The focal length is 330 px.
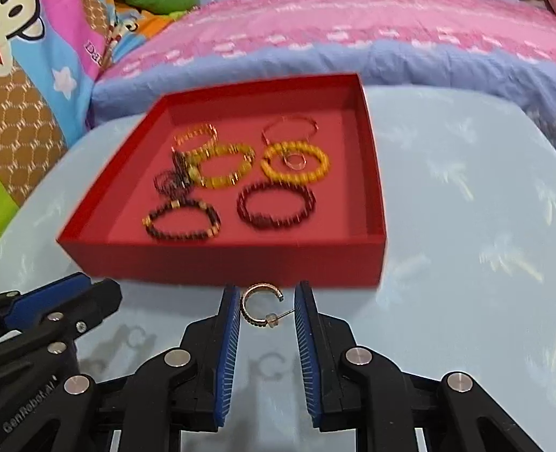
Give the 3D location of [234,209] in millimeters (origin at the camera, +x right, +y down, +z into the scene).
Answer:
(-37, -14, 283)

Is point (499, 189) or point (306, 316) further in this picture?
point (499, 189)

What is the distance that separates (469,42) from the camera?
42.2 cm

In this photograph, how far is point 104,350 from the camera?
8.14 inches

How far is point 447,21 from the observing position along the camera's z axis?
0.510 meters

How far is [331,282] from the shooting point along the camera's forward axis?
207 mm

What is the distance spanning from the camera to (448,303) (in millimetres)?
191

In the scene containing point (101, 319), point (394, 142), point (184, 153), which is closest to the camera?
point (101, 319)

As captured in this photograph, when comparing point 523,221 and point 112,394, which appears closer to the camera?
point 112,394

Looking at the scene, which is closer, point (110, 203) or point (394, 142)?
point (110, 203)

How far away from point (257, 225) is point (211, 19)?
69.7cm

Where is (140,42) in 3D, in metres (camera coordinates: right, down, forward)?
(-0.324, -0.433, 0.654)

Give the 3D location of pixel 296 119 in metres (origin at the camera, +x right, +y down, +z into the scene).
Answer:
(0.021, -0.121, 0.365)

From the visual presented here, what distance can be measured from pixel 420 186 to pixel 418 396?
227mm

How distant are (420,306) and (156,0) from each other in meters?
0.973

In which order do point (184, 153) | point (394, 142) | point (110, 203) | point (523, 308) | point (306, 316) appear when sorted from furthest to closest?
point (184, 153) → point (394, 142) → point (110, 203) → point (523, 308) → point (306, 316)

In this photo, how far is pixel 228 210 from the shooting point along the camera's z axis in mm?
283

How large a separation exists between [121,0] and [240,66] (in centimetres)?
62.9

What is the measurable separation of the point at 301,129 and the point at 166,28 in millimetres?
651

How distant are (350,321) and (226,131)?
0.265m

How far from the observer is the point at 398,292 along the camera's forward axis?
20.4 centimetres

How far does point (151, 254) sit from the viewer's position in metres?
0.209

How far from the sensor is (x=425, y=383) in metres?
0.070
